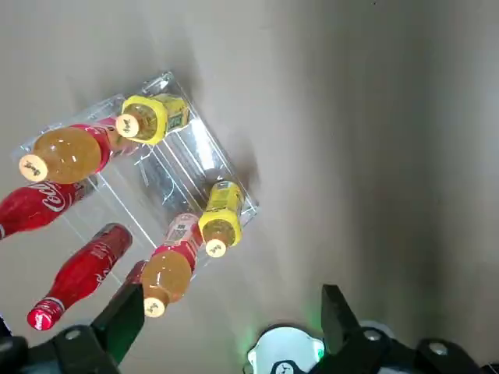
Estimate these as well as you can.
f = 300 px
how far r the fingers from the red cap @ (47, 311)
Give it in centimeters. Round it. Approximately 27 cm.
